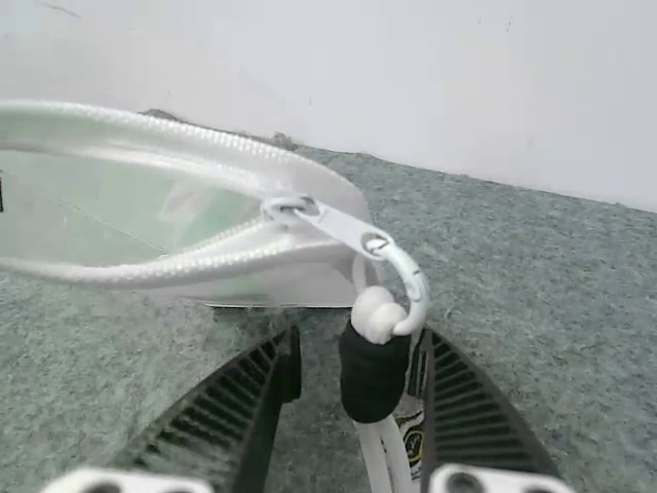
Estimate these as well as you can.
which of the spot at pixel (321, 190) and the spot at pixel (463, 283) does the camera see from farther away the spot at pixel (463, 283)
I'm trying to figure out how much farther back the spot at pixel (337, 162) is than the spot at pixel (87, 324). Any idea? 134 millimetres
Depth check: which is nearer the camera, the spot at pixel (522, 369) or the spot at pixel (129, 335)? the spot at pixel (522, 369)
Looking at this photo, what's the depth of the spot at pixel (620, 274)? 284 millimetres
Any idea how far the spot at pixel (522, 369) is from the spot at pixel (337, 162)? 264 millimetres
Compute the norm of the vector from the spot at pixel (321, 190) to the spot at pixel (463, 283). 192 millimetres
